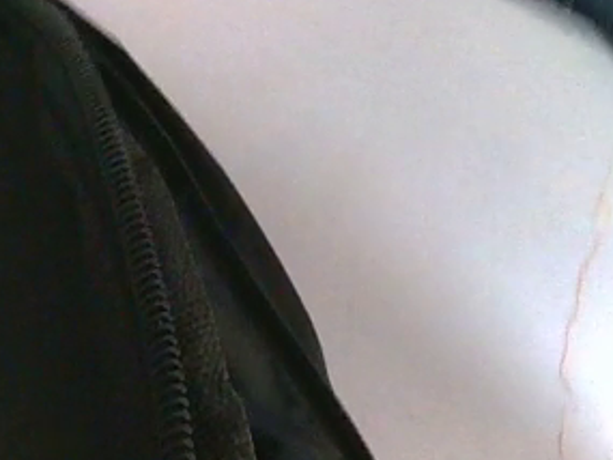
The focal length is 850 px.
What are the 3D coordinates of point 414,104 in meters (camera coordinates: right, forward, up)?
(0.040, 0.339, 0.048)

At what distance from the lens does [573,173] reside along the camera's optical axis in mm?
369

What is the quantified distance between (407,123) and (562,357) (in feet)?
0.351

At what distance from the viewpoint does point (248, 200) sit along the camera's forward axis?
0.290 m

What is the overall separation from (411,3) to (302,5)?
5.2cm

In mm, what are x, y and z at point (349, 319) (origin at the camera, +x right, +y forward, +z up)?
(14, 296, -31)

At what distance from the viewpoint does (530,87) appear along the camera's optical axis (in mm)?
372

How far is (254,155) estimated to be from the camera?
297mm

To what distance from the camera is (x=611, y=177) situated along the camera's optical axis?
1.245 ft

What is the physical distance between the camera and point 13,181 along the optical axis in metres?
0.192

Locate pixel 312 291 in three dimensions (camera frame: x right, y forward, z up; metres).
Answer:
(0.001, 0.292, -0.021)

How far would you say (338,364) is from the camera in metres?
0.288

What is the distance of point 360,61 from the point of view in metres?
0.333

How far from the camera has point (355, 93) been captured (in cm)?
32.7

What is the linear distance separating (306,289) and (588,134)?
0.525 feet

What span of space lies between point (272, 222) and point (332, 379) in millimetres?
57
